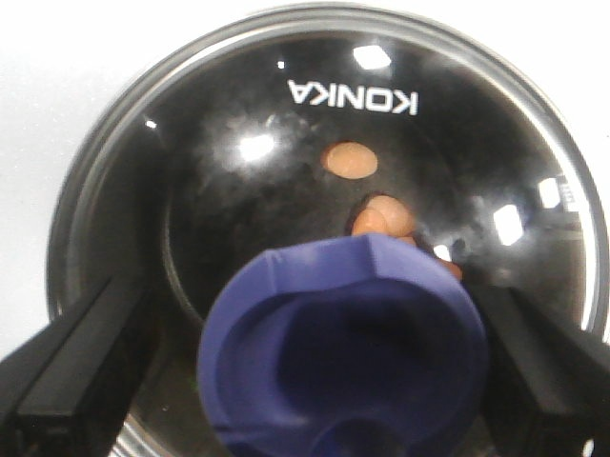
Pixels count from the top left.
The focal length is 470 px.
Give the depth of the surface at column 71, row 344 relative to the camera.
The surface at column 71, row 344 sits about 0.078 m away.

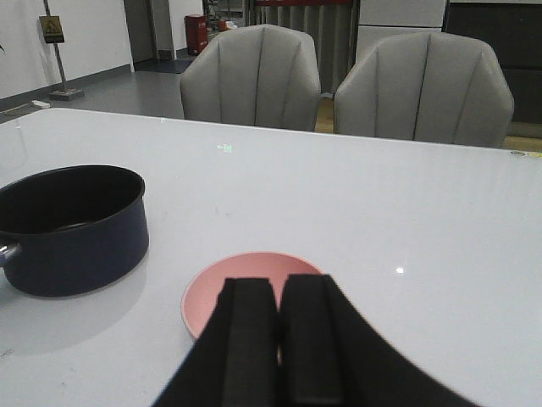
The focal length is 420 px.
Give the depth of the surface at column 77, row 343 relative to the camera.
The surface at column 77, row 343 sits about 0.395 m away.

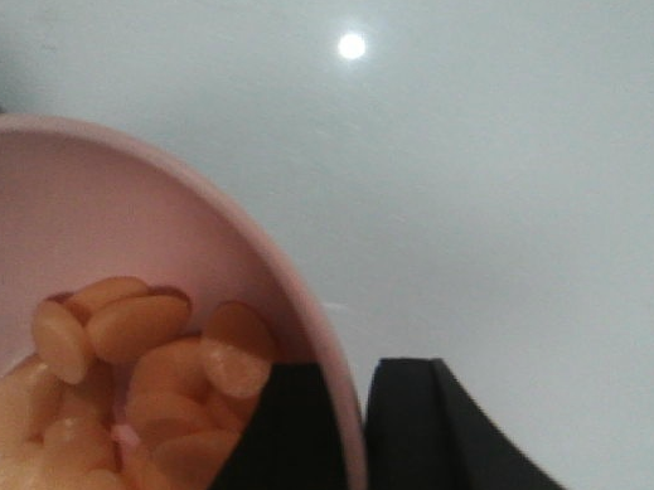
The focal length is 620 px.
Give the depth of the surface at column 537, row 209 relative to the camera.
The surface at column 537, row 209 sits about 0.258 m away.

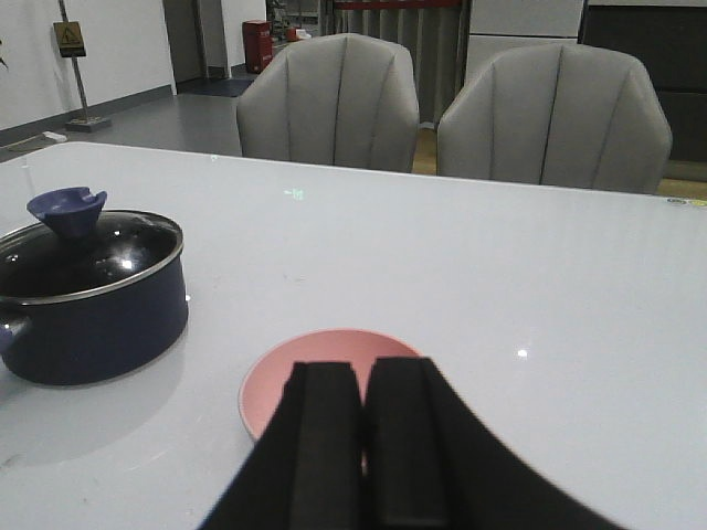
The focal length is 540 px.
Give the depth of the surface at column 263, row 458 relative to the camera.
The surface at column 263, row 458 sits about 0.079 m away.

